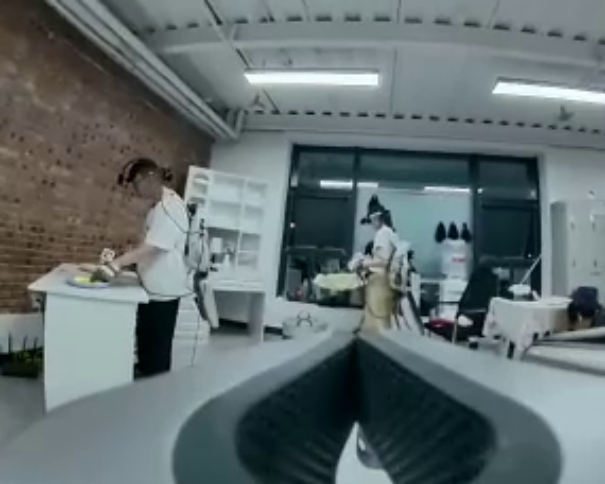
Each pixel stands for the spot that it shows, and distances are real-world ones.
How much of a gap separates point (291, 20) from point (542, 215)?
3.63m

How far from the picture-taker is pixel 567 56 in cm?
165.4

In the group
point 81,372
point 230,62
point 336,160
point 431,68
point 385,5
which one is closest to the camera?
point 81,372

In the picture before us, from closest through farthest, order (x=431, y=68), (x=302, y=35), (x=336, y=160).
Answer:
(x=302, y=35)
(x=431, y=68)
(x=336, y=160)

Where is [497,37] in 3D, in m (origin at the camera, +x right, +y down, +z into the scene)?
(1.435, -1.487, 1.788)

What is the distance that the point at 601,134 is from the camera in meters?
2.98

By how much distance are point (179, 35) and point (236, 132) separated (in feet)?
5.28

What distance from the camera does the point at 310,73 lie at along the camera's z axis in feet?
7.64

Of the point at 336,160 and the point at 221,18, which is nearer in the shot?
the point at 221,18

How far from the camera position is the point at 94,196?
8.434 feet

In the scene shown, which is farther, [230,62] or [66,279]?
[230,62]

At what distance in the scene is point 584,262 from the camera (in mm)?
2811

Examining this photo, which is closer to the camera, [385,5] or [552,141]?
[385,5]

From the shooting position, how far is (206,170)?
3.50 metres

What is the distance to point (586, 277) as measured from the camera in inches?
110.43

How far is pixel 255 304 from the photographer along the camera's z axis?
12.122 feet

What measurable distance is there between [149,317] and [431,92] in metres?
3.22

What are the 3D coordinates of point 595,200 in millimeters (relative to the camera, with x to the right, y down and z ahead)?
(3322, -331, 2777)

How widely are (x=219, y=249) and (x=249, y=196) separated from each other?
695 millimetres

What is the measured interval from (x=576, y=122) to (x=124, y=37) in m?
4.81

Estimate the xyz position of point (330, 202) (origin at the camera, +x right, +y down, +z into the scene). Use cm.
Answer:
(34.9, -49.9, 409.5)

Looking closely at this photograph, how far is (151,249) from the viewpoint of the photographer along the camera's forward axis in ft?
6.46

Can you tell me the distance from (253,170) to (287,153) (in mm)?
488
